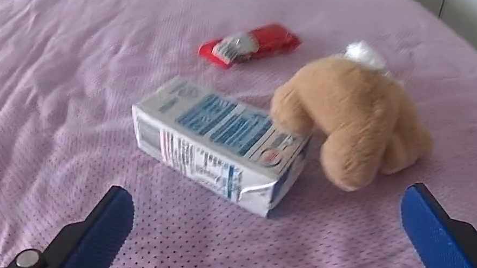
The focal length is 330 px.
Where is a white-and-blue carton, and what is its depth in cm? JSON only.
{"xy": [220, 147], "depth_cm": 19.1}
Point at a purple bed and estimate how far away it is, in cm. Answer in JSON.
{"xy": [49, 37], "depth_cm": 36.6}
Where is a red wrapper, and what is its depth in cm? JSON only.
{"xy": [249, 47], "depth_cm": 32.2}
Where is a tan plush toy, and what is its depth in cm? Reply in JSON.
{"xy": [355, 126], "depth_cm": 16.4}
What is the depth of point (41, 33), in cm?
37.5
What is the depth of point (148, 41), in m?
0.362
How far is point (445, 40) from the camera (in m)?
0.447
